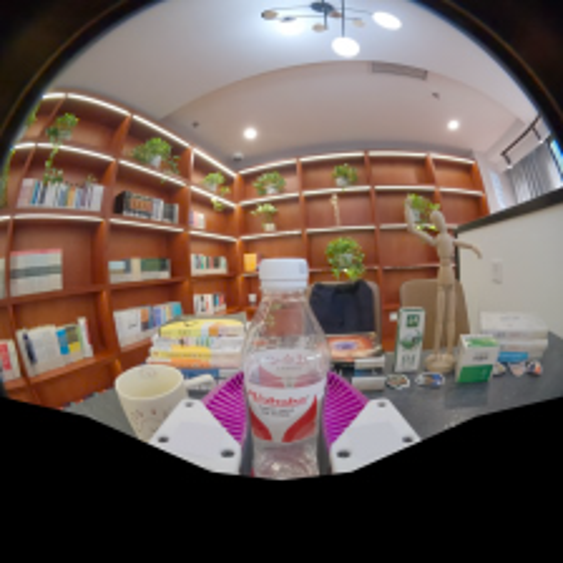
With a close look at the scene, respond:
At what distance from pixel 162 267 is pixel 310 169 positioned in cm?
193.8

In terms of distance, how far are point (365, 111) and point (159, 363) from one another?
233.8 cm

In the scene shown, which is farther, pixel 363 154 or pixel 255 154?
pixel 255 154

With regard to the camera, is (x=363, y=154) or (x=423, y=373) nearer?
(x=423, y=373)

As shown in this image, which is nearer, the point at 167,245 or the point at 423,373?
the point at 423,373

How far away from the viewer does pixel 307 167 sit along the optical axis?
236.6 centimetres

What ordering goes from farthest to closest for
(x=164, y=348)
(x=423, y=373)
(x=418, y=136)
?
(x=418, y=136) > (x=164, y=348) > (x=423, y=373)

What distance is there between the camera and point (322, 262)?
2.41 m

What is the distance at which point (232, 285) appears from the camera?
2688 millimetres

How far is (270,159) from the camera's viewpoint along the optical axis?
2.37 m

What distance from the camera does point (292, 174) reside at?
241.7cm

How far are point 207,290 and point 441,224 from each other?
7.446 feet

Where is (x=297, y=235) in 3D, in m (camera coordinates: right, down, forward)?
(0.179, -0.530, 2.505)

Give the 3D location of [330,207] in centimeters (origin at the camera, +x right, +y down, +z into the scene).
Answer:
(53.8, -82.1, 232.6)

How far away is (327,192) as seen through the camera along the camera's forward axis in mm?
2211

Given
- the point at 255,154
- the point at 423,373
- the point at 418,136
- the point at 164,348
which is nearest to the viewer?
the point at 423,373

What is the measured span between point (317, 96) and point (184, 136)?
1279 millimetres

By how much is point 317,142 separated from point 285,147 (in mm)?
387

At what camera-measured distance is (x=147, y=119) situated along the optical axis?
1.14 meters

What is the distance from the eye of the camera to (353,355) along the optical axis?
0.41m

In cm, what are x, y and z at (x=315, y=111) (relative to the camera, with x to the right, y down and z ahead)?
(31.1, -158.7, 158.9)

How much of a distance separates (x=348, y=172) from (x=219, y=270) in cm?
176.9

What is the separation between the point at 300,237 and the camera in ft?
8.21
